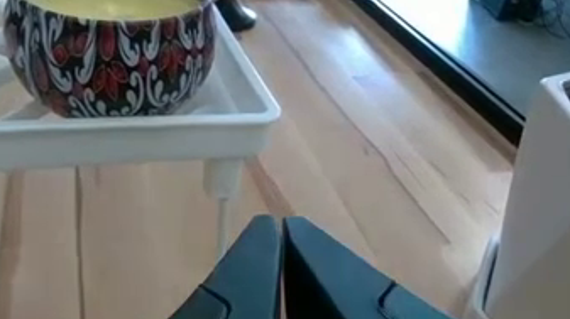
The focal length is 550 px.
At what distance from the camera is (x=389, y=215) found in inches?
15.16

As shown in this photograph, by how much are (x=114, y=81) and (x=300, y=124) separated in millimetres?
326

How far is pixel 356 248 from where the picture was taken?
0.35 meters

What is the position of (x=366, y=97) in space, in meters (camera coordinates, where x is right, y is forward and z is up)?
(0.074, 0.522, 0.058)

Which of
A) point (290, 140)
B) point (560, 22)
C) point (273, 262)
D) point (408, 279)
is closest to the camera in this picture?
point (273, 262)

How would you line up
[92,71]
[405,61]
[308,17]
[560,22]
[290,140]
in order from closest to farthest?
[92,71]
[290,140]
[405,61]
[308,17]
[560,22]

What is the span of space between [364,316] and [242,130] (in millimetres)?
95

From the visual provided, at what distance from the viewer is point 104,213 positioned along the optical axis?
0.34m

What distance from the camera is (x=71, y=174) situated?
36.2cm

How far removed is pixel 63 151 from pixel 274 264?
0.281 feet

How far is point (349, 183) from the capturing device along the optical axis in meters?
0.41

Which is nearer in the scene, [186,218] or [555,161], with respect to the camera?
[555,161]

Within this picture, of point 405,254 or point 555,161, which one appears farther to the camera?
point 405,254

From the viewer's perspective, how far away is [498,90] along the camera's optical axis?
1.766 feet

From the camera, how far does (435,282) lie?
1.112 feet

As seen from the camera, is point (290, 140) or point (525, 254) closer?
point (525, 254)

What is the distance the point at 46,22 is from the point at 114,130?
33 mm

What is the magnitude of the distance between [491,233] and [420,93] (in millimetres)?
194

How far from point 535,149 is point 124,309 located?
21.3 cm

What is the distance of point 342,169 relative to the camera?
42.0cm

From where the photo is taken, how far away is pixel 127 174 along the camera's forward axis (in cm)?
37.2

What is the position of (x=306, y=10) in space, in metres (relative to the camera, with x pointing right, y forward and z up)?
(0.026, 0.684, 0.183)

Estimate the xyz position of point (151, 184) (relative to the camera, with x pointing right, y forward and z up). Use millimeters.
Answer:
(-90, 367, -17)
